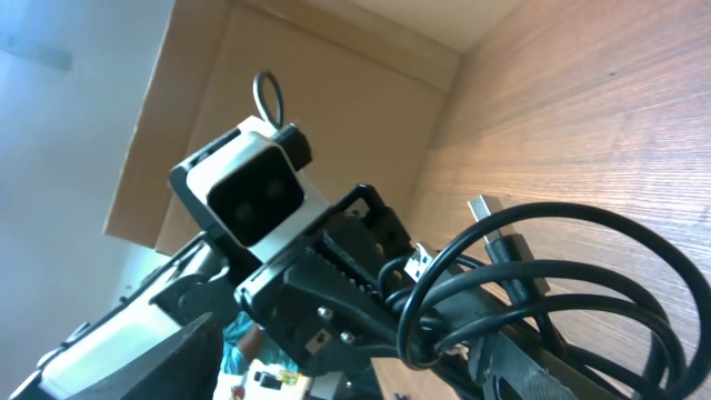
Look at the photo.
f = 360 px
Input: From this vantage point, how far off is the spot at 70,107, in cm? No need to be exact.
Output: It's roughly 210 centimeters from the lens.
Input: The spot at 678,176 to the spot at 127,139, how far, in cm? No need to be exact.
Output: About 250 centimeters, straight-line.
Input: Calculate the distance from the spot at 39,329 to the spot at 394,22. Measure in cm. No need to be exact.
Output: Estimated: 269 centimeters.
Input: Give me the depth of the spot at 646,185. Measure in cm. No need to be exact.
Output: Around 30 centimeters.
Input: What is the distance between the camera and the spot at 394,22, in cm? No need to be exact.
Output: Looks like 92 centimeters.
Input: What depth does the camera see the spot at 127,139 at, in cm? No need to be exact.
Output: Close to 216 centimeters.
